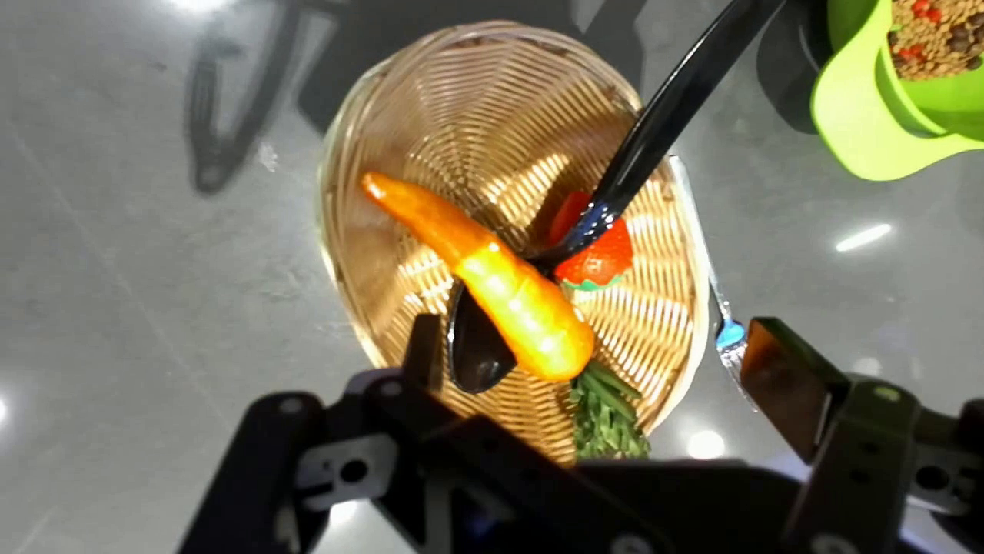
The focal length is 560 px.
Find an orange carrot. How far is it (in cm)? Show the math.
Position in the image: (548, 335)
Edges: (411, 184), (580, 373)
Span in pixels = √((580 − 411)² + (373 − 184)²) = 254 px
Real span ≈ 10.5 cm
Depth = focal length × real span / span in pixels = 560 × 10.5 / 254 = 23.1 cm
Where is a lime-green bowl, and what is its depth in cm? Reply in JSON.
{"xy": [896, 124], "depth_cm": 30.7}
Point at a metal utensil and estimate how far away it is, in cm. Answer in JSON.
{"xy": [729, 333], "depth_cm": 42.6}
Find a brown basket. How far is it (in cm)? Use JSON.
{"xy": [490, 116], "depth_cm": 27.2}
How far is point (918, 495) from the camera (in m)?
0.114
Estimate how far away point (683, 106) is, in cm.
22.0
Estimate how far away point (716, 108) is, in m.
0.374
